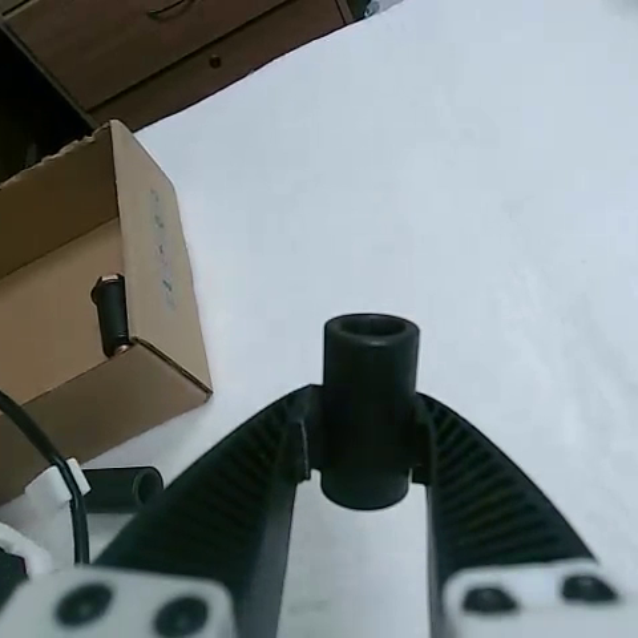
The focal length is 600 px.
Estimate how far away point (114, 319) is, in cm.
29.2
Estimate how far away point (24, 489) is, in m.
0.274
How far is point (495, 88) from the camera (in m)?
0.318
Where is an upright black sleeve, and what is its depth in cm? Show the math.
Location: (370, 387)
Edges: (366, 314), (366, 509)
Size in the image = 509 - 314 = 195 px
Real size ≈ 4.3 cm
Distance = focal length * real size / size in the image = 600 * 4.3 / 195 = 13.2 cm
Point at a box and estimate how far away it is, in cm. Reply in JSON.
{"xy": [149, 294], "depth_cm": 25.5}
